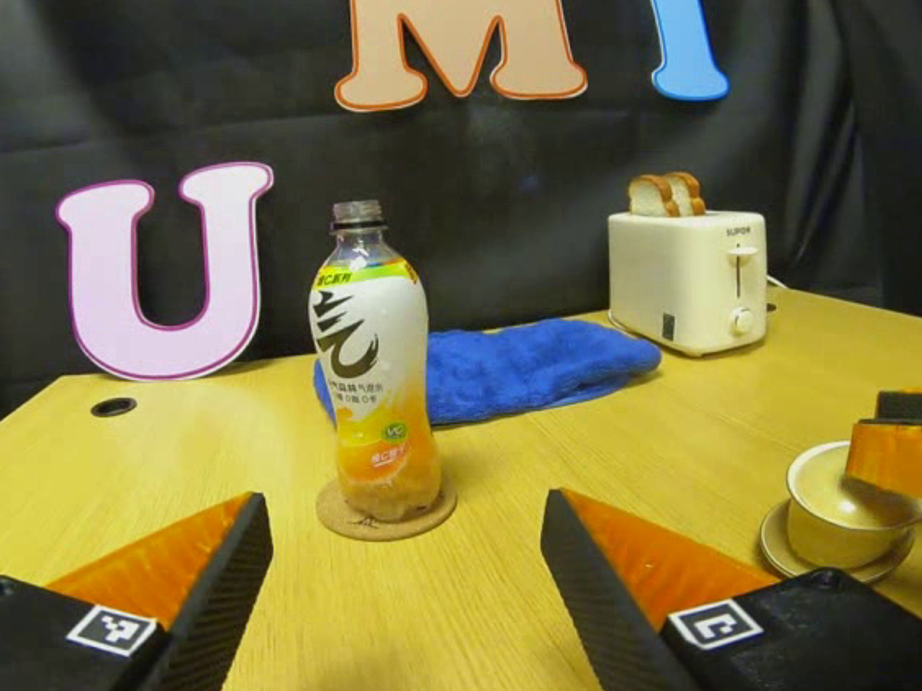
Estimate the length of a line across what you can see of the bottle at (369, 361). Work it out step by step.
Actual size ~ 5.1 cm
Edge pixels: (321, 367), (424, 356)
Size in the image = sqrt((424 - 321)**2 + (367 - 356)**2) = 104 px
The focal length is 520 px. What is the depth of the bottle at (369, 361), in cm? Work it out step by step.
Depth = focal length * actual size / size in the image = 520 * 5.1 / 104 = 25.5 cm
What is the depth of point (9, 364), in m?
0.562
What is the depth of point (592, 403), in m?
0.405
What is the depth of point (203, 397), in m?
0.504
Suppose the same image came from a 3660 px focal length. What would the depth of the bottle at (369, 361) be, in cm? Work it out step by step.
Depth = focal length * actual size / size in the image = 3660 * 5.1 / 104 = 179.5 cm
